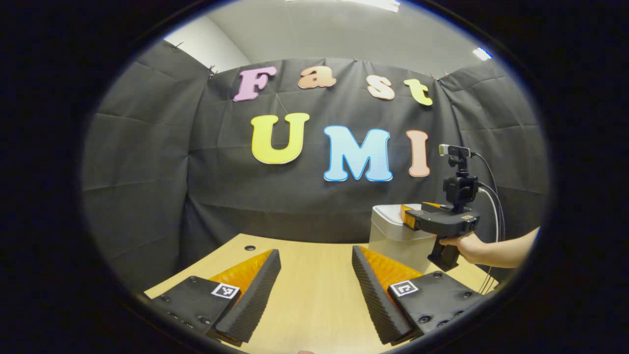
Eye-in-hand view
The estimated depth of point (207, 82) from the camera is 0.898 m.
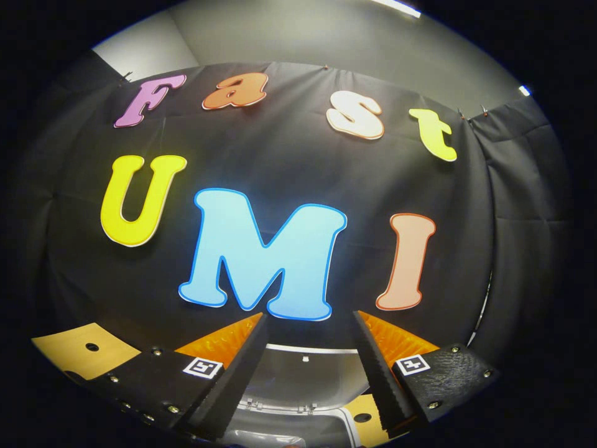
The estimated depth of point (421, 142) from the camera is 0.476 m.
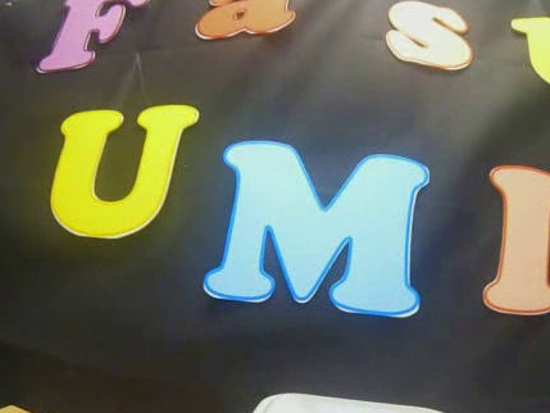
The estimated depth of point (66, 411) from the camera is 0.679 m.
